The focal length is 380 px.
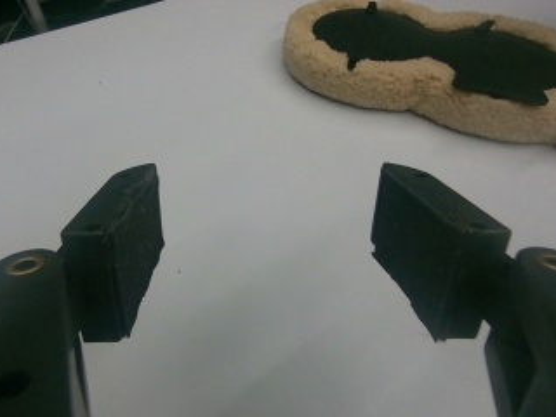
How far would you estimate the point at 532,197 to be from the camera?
0.227 metres

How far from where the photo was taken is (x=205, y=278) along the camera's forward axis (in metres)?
0.176

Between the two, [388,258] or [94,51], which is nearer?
[388,258]

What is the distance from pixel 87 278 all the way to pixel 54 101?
240mm

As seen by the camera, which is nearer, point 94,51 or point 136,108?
point 136,108

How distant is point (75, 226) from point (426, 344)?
0.149 m

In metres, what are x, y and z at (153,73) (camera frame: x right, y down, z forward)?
(-0.098, -0.106, 0.288)

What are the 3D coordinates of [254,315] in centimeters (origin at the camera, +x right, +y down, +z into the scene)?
(-1.1, 4.7, 16.6)

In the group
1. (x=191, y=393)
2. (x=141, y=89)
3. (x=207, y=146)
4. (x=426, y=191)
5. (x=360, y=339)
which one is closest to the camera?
(x=426, y=191)

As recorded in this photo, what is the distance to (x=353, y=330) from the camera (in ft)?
0.543

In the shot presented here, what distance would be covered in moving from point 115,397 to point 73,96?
21.6cm

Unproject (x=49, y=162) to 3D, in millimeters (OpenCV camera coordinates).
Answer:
(-139, -28, 218)

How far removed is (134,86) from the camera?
276 mm

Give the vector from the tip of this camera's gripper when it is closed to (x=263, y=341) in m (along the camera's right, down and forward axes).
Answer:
(-0.002, 0.061, 0.051)

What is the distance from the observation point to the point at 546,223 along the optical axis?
214mm

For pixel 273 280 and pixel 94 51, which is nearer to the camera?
pixel 273 280

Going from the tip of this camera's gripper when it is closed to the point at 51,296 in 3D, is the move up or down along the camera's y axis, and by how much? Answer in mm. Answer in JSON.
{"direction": "down", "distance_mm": 20}

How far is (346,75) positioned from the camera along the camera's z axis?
0.256 m

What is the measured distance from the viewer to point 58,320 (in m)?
0.057

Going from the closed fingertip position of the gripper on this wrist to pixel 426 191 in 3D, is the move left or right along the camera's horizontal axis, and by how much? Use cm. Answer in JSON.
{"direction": "right", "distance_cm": 4.0}

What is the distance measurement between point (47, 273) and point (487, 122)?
255 millimetres

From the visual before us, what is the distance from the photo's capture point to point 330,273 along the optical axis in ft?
0.600

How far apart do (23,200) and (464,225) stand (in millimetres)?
215

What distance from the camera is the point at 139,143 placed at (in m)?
0.234

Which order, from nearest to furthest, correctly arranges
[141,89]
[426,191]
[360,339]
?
[426,191]
[360,339]
[141,89]

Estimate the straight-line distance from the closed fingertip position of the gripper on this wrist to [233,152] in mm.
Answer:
132

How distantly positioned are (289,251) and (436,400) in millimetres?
86
